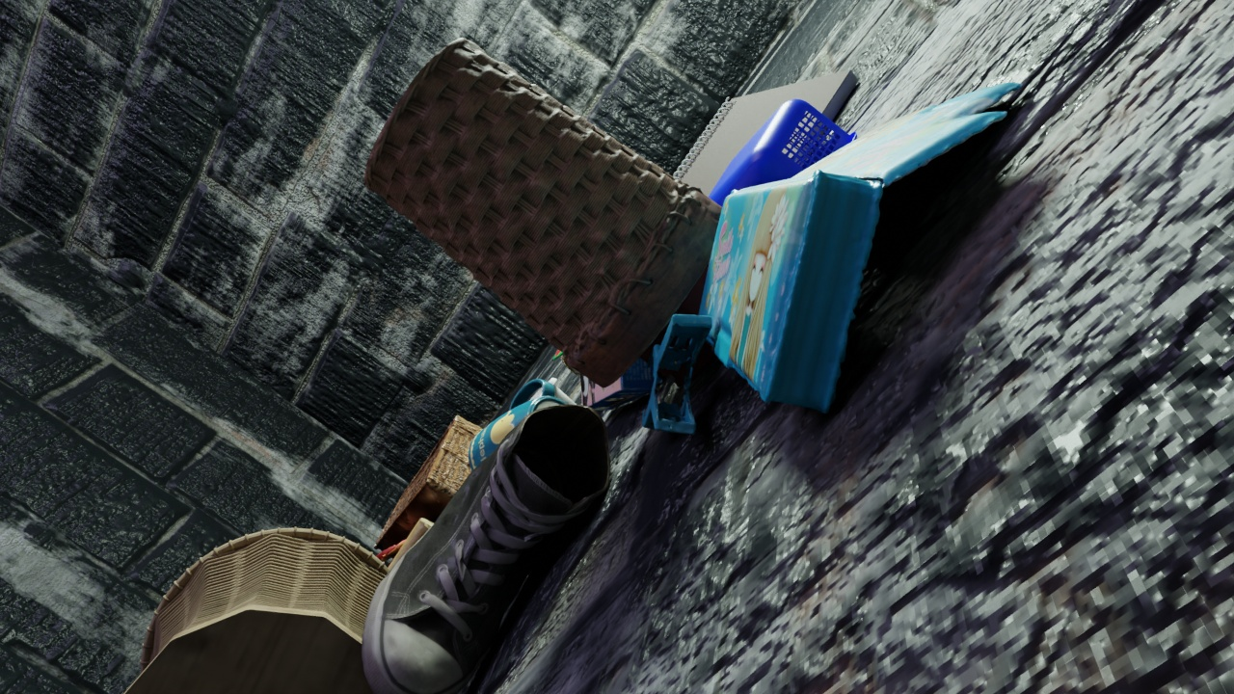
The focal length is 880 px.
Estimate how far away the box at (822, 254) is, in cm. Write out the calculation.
Opposite edges: (998, 83), (801, 405)
Actual size ≈ 18.7 cm
Size in pixels = √((998 − 801)² + (405 − 83)²) = 377 px
Depth = focal length × actual size / size in pixels = 880 × 18.7 / 377 = 43.6 cm
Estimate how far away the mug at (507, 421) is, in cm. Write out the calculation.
Opposite edges: (467, 457), (563, 392)
Actual size ≈ 12.1 cm
Size in pixels = √((563 − 467)² + (457 − 392)²) = 116 px
Depth = focal length × actual size / size in pixels = 880 × 12.1 / 116 = 91.8 cm
